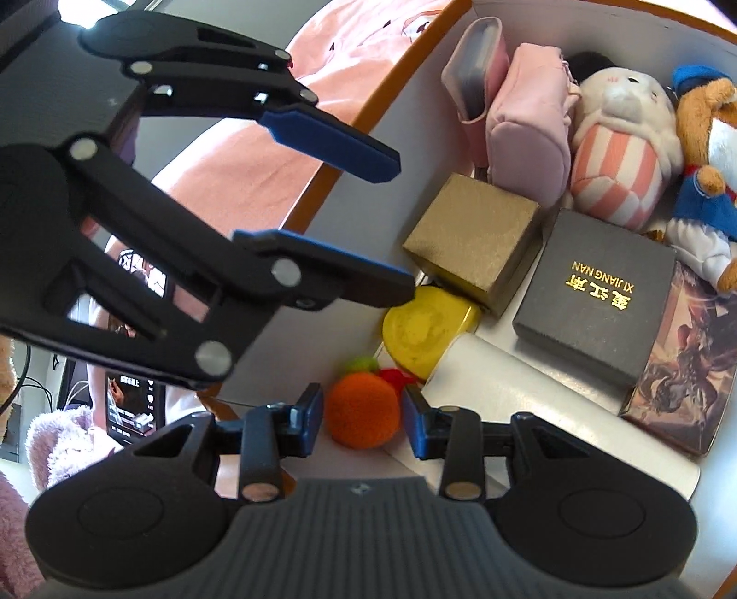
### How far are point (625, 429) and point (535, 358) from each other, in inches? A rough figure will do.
3

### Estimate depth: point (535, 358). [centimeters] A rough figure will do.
18

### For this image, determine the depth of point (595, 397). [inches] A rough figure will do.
6

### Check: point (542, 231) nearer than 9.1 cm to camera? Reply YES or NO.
NO

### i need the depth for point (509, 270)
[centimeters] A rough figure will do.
17

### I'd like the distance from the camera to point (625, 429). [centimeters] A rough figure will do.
12

